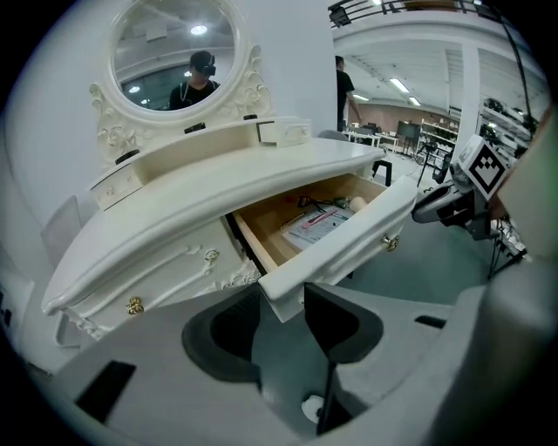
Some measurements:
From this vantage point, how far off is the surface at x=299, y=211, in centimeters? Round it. 32 cm
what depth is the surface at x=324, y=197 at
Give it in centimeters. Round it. 35 cm
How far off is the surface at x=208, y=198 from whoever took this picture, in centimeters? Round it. 14 cm
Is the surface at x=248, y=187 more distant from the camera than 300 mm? no
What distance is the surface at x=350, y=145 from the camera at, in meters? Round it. 0.36 m
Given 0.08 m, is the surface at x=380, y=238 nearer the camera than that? no
